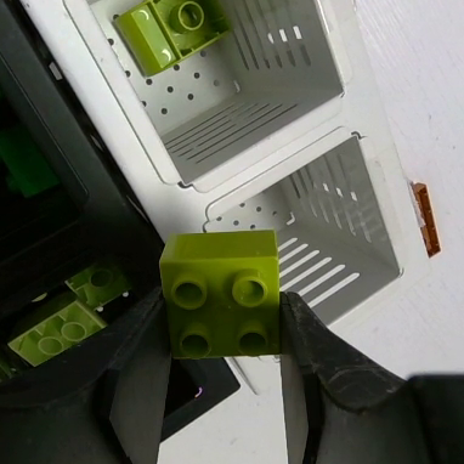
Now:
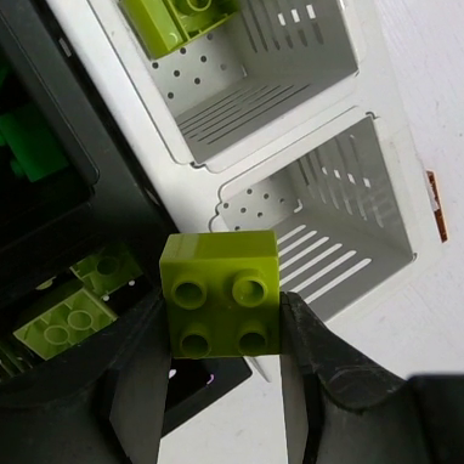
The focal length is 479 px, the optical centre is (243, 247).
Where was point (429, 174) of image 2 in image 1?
[420, 187]
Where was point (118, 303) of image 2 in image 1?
[111, 313]
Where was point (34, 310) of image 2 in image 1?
[29, 321]
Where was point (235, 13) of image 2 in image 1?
[227, 32]
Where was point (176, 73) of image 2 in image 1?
[170, 89]
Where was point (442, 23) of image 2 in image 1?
[435, 38]
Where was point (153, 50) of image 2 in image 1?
[147, 68]
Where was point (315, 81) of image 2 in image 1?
[302, 102]
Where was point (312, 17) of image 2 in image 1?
[299, 38]
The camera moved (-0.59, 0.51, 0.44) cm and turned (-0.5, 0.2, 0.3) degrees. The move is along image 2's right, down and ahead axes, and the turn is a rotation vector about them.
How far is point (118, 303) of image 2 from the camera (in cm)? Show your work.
In image 1: (111, 313)
Lens distortion: small
Without the rotation = (111, 313) rotated by (0.5, -0.2, -0.3) degrees = (110, 310)
Shift in x = 110 - 118 = -8 px, too small to triangulate
Depth by eye: about 27.5 cm
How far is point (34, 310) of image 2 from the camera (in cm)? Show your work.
In image 1: (29, 321)
Lens distortion: small
Without the rotation = (29, 321) rotated by (0.5, -0.2, -0.3) degrees = (28, 318)
Shift in y = 318 - 310 = 8 px, too small to triangulate
Depth by eye: about 24.5 cm
